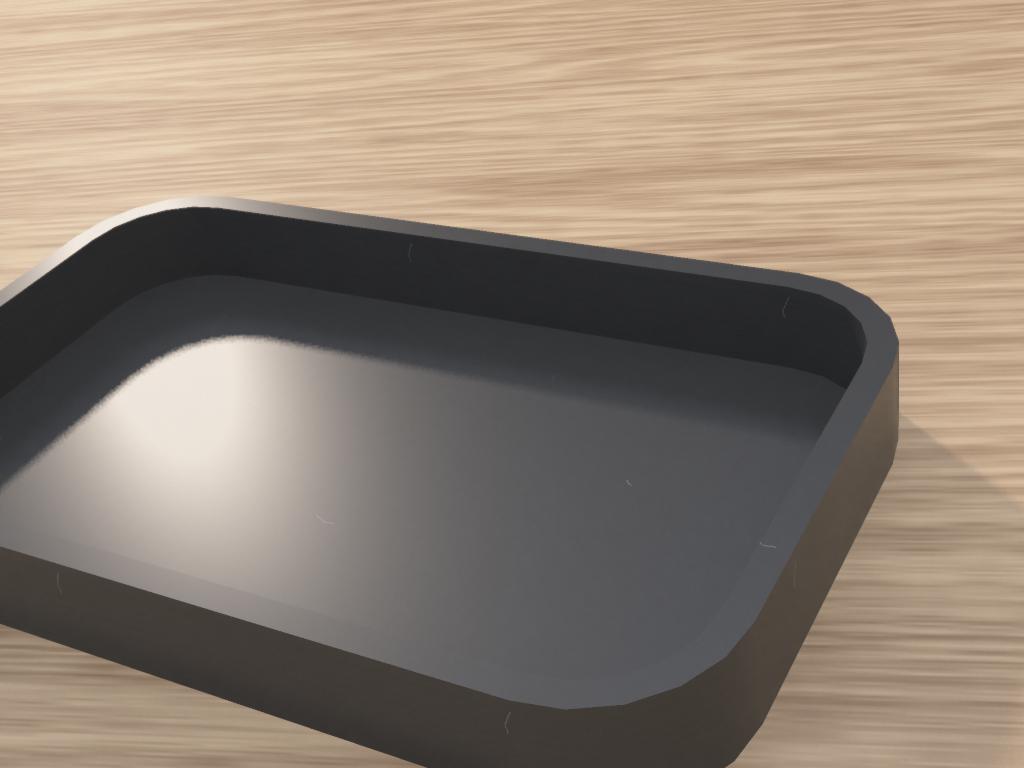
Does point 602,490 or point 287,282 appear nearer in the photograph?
point 602,490

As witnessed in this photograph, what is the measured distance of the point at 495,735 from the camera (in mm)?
251

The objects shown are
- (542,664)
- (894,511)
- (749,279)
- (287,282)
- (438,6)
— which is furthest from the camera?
(438,6)

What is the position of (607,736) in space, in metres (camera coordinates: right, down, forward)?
(0.016, 0.058, 0.243)

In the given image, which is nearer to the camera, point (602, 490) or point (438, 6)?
point (602, 490)

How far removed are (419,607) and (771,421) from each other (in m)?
0.092

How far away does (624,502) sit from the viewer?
31.6cm

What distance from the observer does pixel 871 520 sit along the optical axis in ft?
1.001

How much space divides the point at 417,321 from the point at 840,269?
11.2 cm

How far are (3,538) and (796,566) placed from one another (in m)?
0.158

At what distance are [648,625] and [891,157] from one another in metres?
0.207

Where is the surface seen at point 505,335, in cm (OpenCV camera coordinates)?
(-0.2, -1.2, 37.9)

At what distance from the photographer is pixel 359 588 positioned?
306mm

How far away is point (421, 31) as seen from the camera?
57.8cm

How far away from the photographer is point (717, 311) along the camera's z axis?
1.148 ft

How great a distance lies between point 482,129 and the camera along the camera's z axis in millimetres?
494

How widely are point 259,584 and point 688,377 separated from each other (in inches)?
4.42

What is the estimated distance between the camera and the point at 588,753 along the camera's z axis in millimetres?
245

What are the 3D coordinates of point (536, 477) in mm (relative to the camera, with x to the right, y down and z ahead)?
(5, 21, 328)

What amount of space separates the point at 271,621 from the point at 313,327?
0.464ft

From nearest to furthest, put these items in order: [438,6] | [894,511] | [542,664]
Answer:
[542,664], [894,511], [438,6]

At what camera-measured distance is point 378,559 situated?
31.3 centimetres

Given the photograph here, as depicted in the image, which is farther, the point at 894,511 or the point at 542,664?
the point at 894,511
